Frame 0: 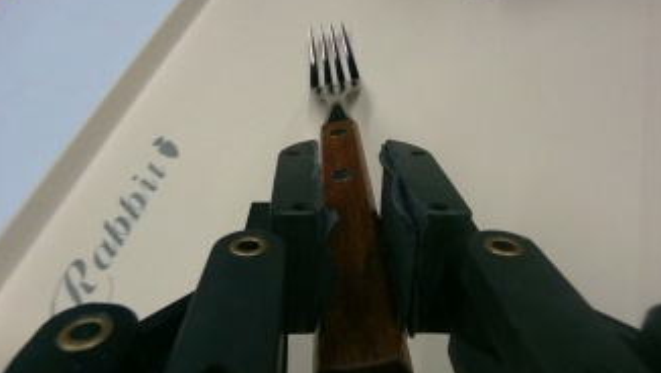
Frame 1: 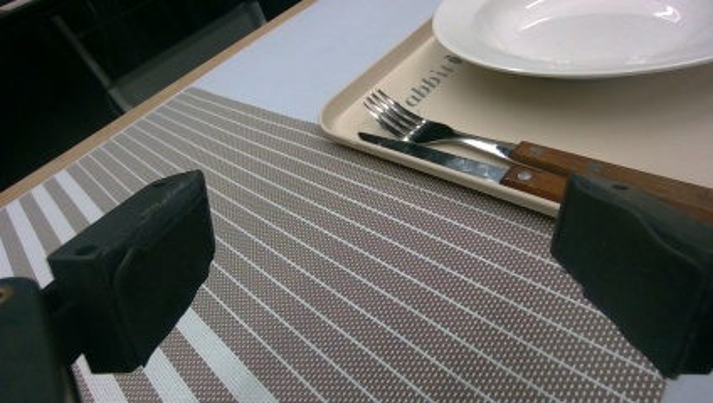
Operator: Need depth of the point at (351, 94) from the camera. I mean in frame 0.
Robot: 21.1 centimetres.
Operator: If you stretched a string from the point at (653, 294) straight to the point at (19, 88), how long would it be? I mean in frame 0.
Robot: 36.5 centimetres.
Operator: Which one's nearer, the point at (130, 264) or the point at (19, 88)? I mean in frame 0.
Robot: The point at (130, 264).
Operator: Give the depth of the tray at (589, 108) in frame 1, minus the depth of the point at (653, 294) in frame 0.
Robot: 7.9 centimetres.
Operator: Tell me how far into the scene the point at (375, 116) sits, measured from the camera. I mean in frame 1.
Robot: 25.6 centimetres.
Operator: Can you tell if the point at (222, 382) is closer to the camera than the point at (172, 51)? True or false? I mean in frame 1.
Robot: True.
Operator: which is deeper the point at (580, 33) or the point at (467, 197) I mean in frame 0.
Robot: The point at (580, 33).
